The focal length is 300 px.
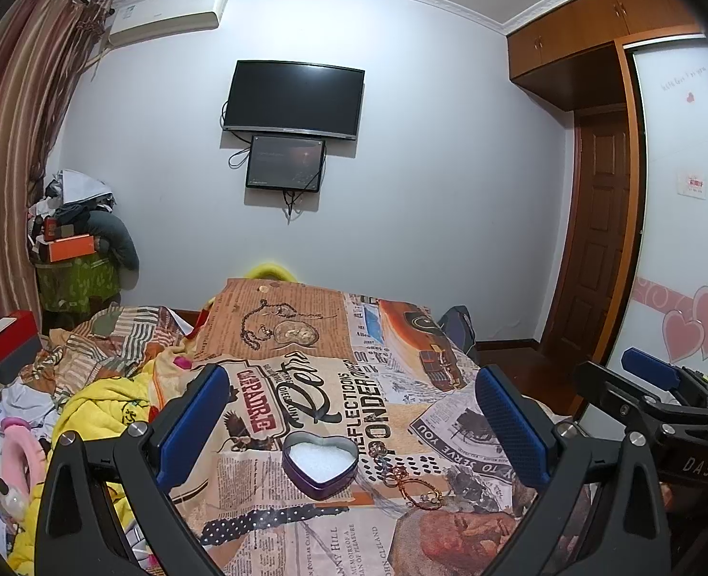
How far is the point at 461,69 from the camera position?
146.3 centimetres

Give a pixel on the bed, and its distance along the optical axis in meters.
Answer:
(303, 339), 0.809 meters

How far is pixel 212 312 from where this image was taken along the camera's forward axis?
0.773 metres

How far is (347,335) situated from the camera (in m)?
0.862

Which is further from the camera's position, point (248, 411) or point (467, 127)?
point (467, 127)

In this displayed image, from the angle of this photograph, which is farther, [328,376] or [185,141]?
[185,141]

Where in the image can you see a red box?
[11,348]

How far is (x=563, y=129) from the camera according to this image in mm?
1700

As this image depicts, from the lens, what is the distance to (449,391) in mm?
602

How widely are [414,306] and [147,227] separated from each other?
61.85 inches

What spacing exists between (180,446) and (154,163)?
1.861 m

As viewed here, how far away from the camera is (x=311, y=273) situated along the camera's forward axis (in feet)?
5.580

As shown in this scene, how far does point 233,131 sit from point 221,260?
2.444ft

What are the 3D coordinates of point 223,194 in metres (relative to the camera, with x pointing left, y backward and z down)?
(0.735, -1.477, -0.525)

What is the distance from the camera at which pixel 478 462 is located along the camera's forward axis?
38.0cm

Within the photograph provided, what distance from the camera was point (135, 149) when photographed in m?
1.268

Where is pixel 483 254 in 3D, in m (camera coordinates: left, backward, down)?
(-0.885, -1.858, -0.229)

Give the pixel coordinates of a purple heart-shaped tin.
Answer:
[321,463]

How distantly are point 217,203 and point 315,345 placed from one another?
3.786 ft

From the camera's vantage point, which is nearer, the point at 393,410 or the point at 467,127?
the point at 393,410
